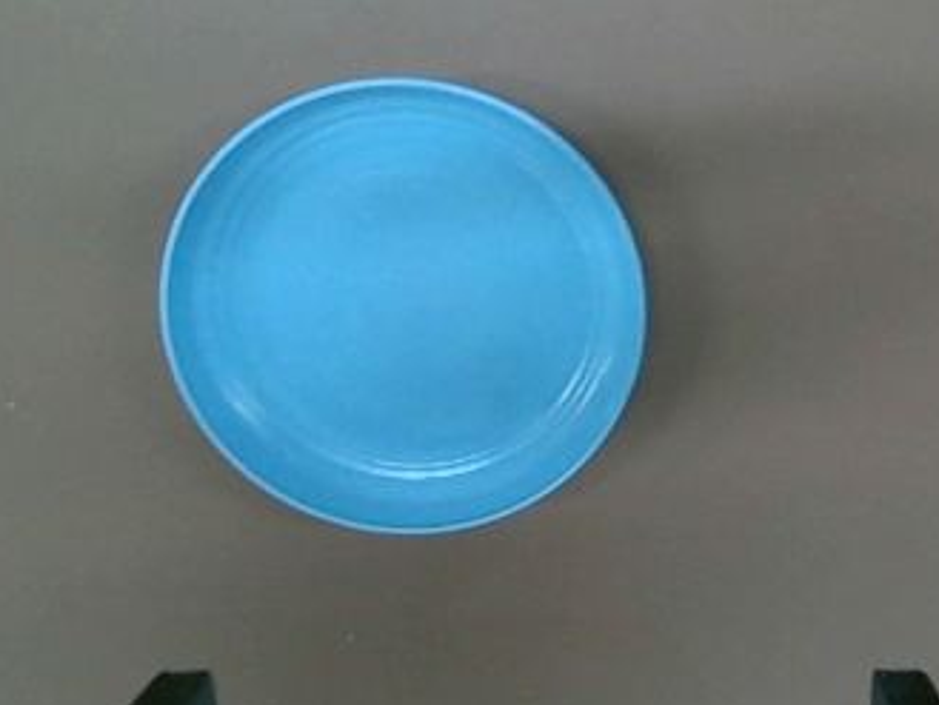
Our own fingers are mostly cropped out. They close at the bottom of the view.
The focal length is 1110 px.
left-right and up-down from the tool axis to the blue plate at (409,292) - 8 centimetres left, 3 centimetres up
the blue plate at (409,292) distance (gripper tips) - 32 centimetres
